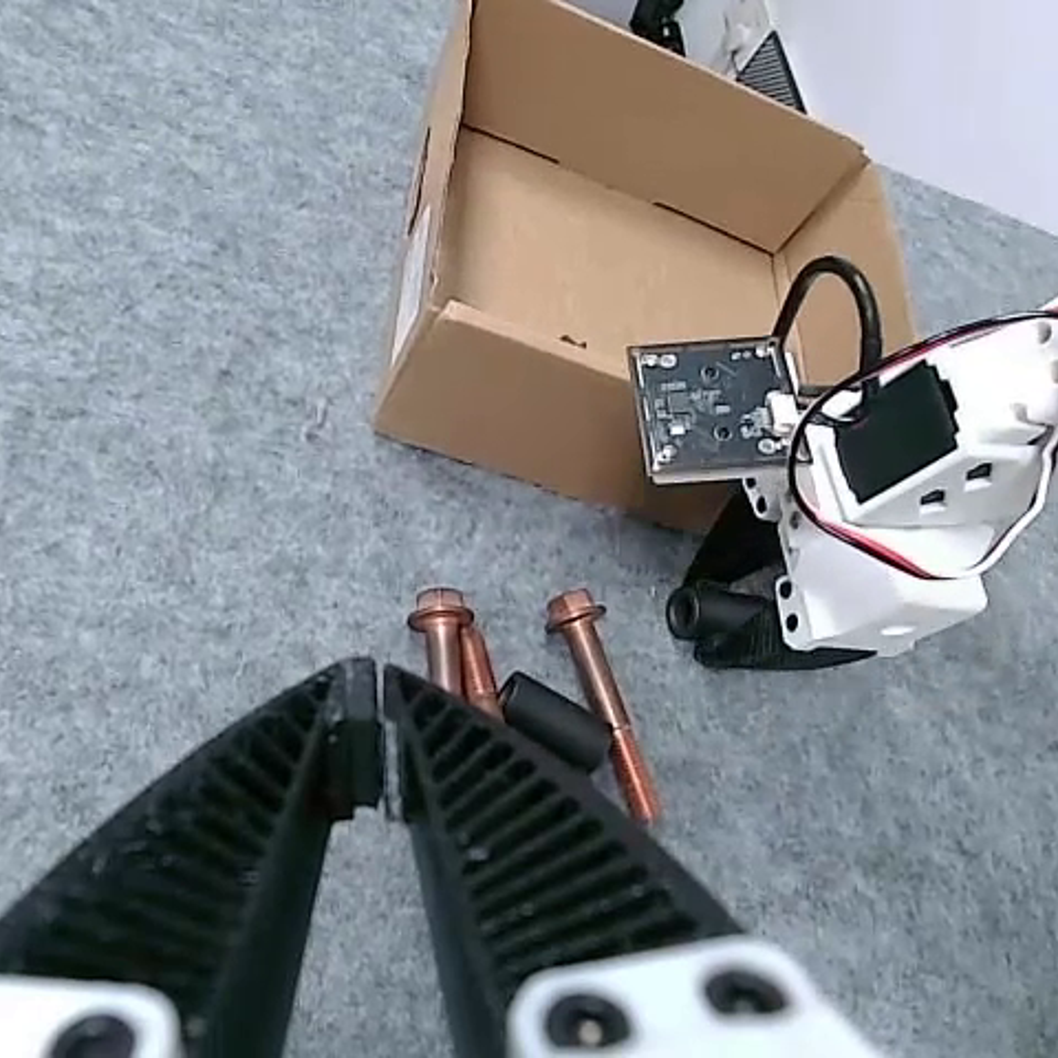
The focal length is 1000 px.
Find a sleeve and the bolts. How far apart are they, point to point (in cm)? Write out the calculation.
Sleeve: at (549, 715), depth ~ 29.5 cm
Bolts: at (600, 691), depth ~ 31.1 cm
Offset in the image plane ~ 1.8 cm
Depth offset = 31.1 - 29.5 = 1.6 cm
Straight-line distance = sqrt(offset in the image plane**2 + depth offset**2) = sqrt(1.8**2 + 1.6**2) = 2.4 cm
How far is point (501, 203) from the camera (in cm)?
44.8
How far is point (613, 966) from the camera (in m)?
0.080
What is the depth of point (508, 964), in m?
0.084
